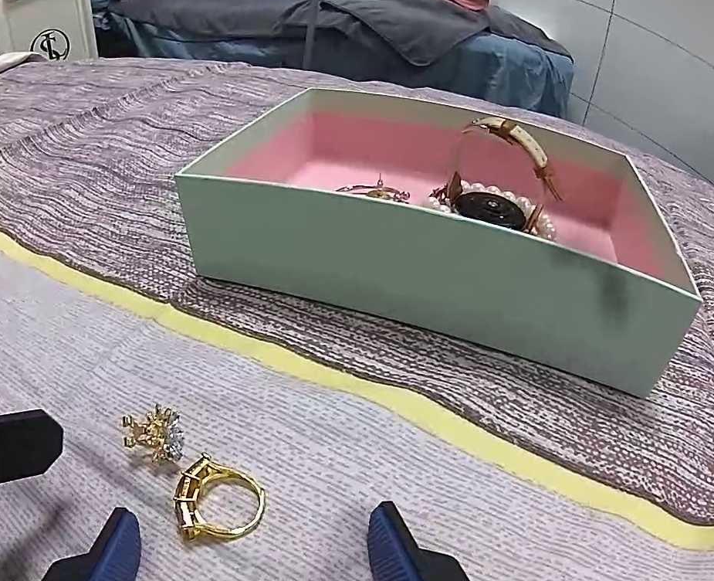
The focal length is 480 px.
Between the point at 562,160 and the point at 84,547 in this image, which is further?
the point at 562,160

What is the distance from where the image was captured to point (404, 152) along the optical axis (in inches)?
11.12

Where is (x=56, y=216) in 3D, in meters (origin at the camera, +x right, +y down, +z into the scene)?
(-0.170, -0.051, 0.235)

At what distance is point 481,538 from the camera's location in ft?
0.366

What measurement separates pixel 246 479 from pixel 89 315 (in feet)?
0.346

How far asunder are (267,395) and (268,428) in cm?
1.3

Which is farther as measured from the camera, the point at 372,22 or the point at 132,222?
the point at 372,22

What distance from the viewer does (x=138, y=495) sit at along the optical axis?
11.1cm

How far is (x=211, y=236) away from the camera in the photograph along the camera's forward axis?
0.181 metres

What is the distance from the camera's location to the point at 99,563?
0.071 meters

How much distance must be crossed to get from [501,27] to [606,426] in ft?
3.108

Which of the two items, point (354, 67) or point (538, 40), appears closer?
point (354, 67)

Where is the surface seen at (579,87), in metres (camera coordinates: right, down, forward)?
(0.658, -0.605, 1.175)

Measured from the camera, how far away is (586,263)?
139 millimetres

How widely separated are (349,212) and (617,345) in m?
0.104

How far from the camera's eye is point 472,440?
0.138 metres

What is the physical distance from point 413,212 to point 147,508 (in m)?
0.119

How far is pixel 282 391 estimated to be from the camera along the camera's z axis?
0.481 feet

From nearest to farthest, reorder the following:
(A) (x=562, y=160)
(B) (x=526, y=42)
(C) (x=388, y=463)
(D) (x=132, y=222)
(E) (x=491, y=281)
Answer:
(C) (x=388, y=463)
(E) (x=491, y=281)
(D) (x=132, y=222)
(A) (x=562, y=160)
(B) (x=526, y=42)

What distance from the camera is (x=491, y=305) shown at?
6.32 inches

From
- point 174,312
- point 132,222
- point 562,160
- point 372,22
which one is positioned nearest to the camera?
point 174,312

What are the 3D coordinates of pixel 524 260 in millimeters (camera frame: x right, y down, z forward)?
(54, -11, 146)

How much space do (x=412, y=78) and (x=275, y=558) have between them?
0.875 metres
